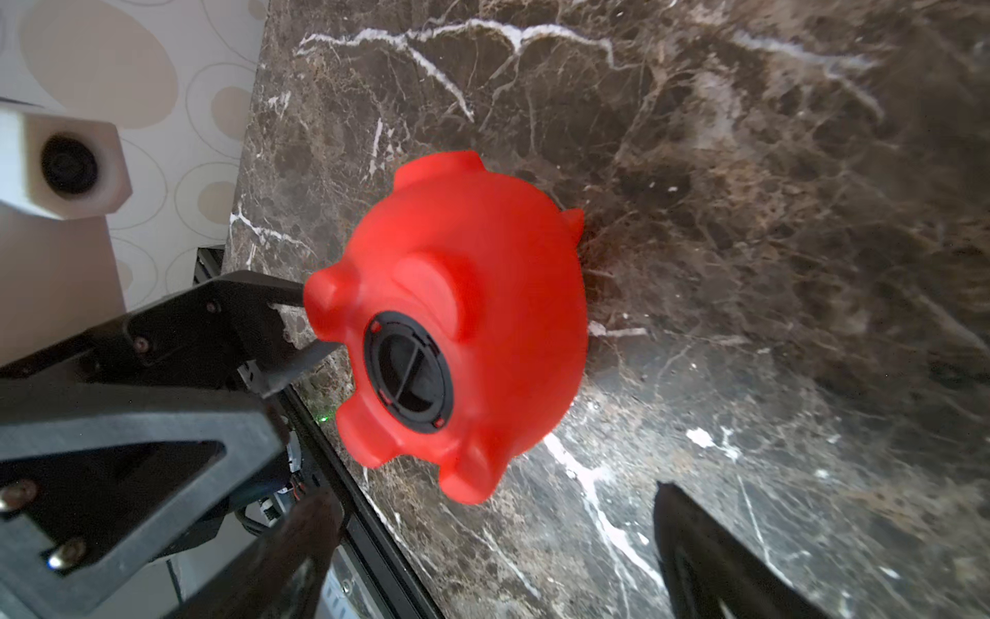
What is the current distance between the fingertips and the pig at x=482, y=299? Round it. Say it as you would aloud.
Five centimetres.

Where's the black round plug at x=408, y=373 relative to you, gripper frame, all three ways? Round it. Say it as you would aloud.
Left: three centimetres, up: two centimetres, forward: four centimetres.

